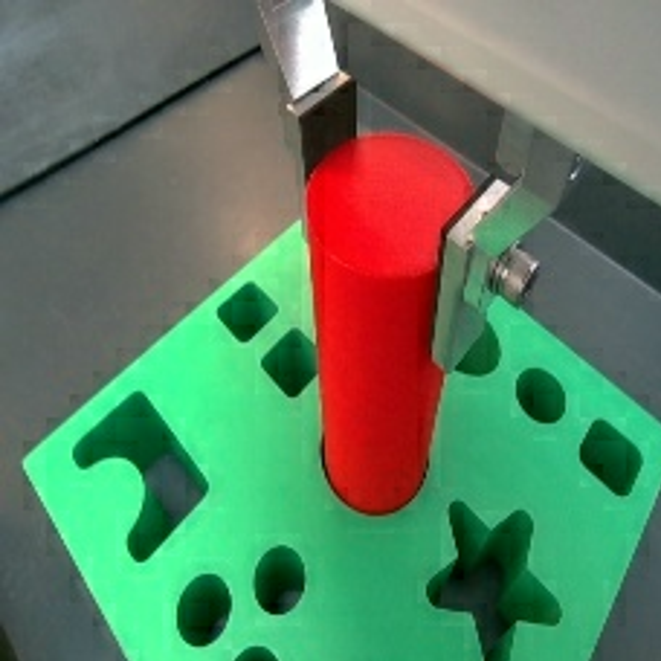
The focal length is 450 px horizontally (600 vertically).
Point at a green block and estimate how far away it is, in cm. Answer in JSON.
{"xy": [387, 610], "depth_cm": 18.4}
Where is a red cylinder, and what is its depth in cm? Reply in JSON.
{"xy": [381, 204], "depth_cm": 12.8}
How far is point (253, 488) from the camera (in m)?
0.207
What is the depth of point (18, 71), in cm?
36.9
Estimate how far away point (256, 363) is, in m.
0.238
